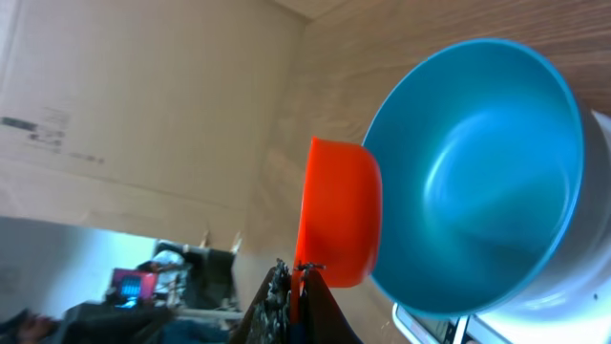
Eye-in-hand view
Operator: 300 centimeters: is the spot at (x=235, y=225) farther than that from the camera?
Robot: No.
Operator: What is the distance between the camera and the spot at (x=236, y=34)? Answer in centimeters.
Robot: About 85.1 centimeters.
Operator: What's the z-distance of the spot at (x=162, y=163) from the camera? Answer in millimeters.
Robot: About 904 millimeters.
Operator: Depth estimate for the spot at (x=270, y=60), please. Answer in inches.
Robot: About 35.6 inches.
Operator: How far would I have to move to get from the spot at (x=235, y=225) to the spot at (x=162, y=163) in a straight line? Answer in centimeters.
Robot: About 30.2 centimeters.
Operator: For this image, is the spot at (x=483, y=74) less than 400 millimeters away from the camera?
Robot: Yes.
